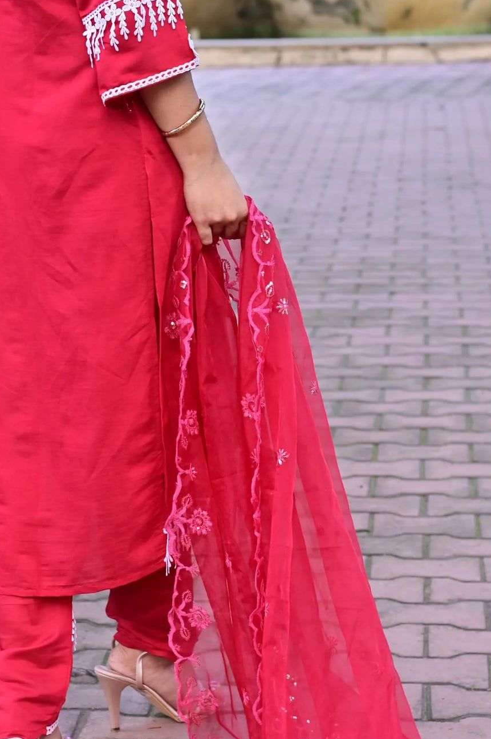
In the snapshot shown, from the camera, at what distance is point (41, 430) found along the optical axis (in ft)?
8.94

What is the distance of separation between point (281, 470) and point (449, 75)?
410 inches

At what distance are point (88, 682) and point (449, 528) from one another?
104 cm

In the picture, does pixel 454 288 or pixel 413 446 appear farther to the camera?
pixel 454 288

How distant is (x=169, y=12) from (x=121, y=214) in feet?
1.03

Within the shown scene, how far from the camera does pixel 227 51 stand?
45.9 feet

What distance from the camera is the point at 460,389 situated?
17.0ft

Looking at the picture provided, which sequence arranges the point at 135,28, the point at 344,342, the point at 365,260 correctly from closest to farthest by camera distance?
1. the point at 135,28
2. the point at 344,342
3. the point at 365,260

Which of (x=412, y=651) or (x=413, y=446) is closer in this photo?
(x=412, y=651)

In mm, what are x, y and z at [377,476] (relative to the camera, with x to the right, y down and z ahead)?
(322, 260, 4432)

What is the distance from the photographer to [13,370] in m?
2.72

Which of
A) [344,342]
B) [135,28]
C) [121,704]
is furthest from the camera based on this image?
[344,342]

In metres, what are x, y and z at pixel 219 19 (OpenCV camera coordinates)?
(-0.21, -2.93, 14.78)

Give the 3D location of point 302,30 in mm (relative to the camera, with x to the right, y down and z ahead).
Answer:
(476, -2799, 14616)

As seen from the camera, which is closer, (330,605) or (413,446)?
(330,605)

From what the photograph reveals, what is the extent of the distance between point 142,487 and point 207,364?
0.71ft

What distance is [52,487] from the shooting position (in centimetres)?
273

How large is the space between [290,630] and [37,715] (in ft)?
1.43

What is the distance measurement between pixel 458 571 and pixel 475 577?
0.05 meters

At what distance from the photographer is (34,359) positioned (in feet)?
8.88

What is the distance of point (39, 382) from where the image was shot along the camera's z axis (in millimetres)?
2712

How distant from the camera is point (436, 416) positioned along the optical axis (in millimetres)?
4920

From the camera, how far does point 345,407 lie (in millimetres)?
5024
